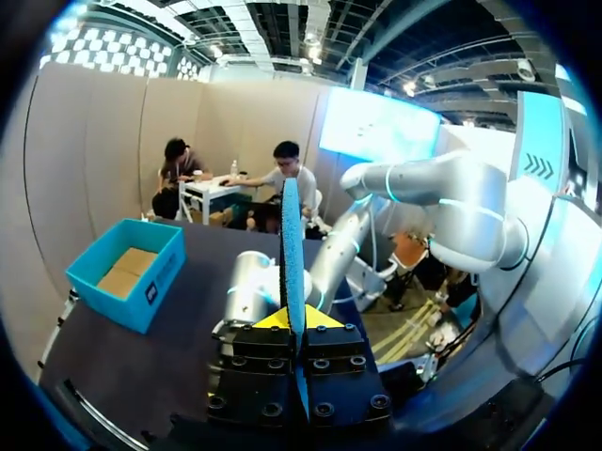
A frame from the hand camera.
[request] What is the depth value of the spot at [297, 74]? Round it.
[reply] Roughly 496 centimeters.
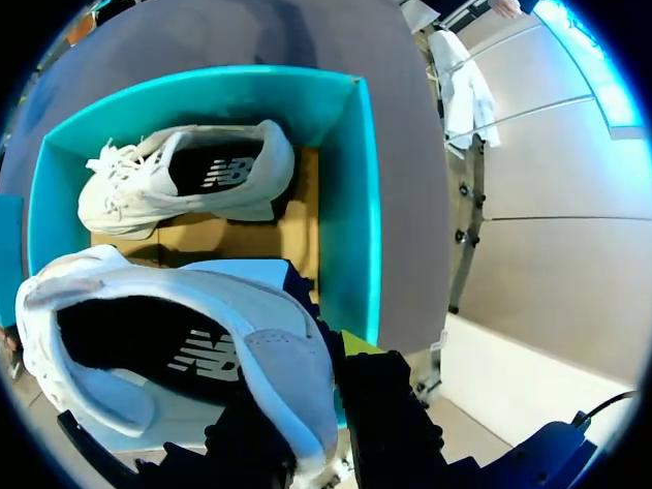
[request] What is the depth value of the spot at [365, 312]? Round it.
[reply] Roughly 15 centimeters.
